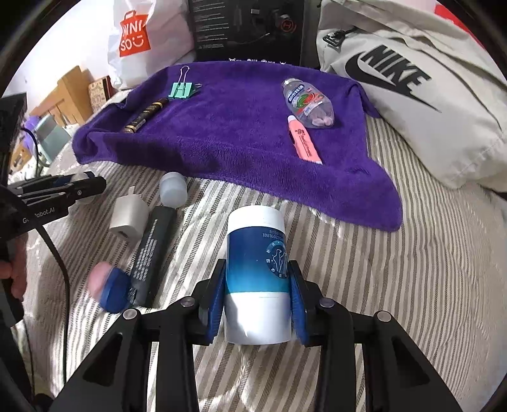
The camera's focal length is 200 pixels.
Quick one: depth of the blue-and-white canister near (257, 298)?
approx. 8.3 centimeters
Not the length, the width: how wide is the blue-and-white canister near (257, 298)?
approx. 3.1 centimeters
